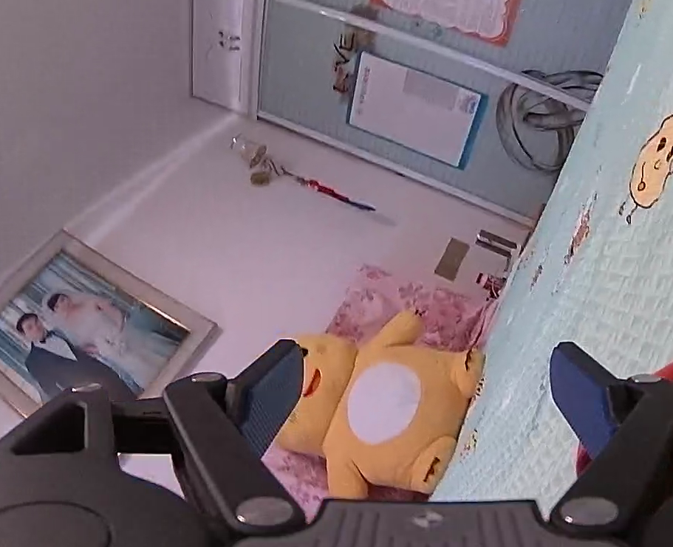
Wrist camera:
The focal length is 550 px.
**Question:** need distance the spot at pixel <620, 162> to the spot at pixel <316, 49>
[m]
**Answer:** Roughly 2.14 m.

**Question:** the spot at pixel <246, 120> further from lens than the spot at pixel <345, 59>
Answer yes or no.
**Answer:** Yes.

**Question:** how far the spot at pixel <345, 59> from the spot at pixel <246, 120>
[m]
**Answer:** Roughly 0.72 m.

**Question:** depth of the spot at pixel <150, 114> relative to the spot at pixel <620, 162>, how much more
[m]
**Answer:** Roughly 2.16 m.

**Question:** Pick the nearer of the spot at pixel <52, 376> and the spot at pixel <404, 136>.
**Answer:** The spot at pixel <52, 376>.

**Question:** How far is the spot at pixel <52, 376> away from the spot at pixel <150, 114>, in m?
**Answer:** Roughly 1.52 m.

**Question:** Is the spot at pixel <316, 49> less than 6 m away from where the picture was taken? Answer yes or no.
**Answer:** Yes.

